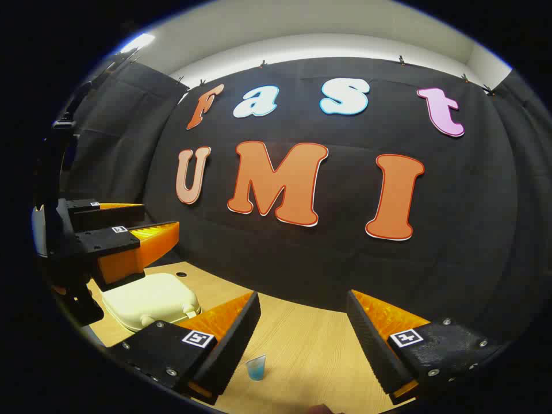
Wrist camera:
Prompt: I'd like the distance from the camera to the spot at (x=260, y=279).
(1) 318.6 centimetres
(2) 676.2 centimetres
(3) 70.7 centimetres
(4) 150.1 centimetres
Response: (3) 70.7 centimetres

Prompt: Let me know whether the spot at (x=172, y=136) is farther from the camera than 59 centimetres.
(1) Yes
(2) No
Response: (1) Yes

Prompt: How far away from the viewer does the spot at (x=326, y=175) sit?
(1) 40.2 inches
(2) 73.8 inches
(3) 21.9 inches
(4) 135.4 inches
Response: (3) 21.9 inches

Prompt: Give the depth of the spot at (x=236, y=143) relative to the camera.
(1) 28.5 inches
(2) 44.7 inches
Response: (1) 28.5 inches

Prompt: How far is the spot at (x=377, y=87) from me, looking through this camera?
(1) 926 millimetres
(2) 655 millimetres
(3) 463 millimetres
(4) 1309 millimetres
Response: (3) 463 millimetres

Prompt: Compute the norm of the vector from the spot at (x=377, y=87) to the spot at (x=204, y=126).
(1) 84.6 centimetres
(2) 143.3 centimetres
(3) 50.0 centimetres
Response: (1) 84.6 centimetres

